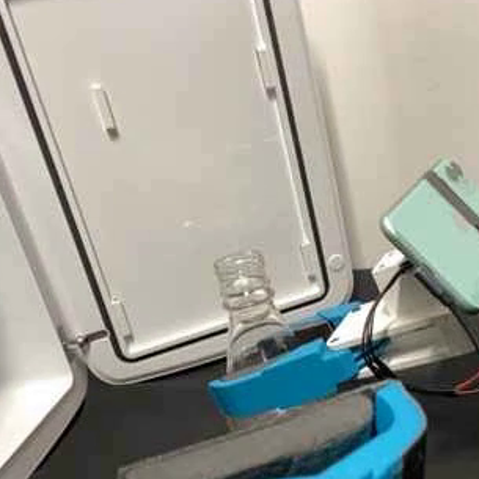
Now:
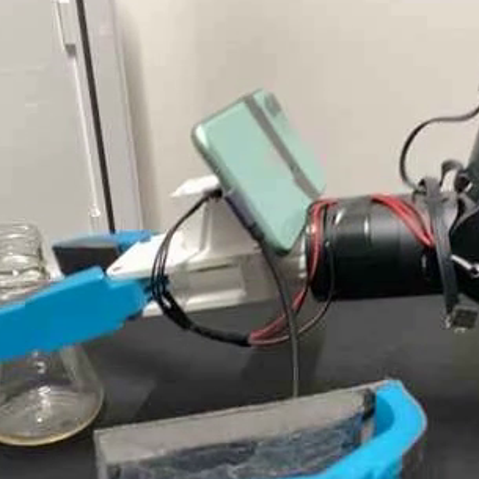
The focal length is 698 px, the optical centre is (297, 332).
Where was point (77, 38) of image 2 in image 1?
[276, 81]
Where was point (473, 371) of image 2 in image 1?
out of view
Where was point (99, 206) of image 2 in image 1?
[307, 234]
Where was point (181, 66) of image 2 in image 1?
[370, 86]
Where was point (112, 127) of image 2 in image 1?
[314, 159]
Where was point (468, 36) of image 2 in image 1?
out of view
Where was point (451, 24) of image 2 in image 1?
out of view
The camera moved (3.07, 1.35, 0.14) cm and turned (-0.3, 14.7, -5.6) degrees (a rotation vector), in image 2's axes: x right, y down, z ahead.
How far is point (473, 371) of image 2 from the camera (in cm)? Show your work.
Match in image 1: out of view, so can't triangulate
Estimated depth ~ 53.7 cm
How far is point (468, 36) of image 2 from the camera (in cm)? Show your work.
Match in image 1: out of view, so can't triangulate
Estimated depth ~ 65.4 cm
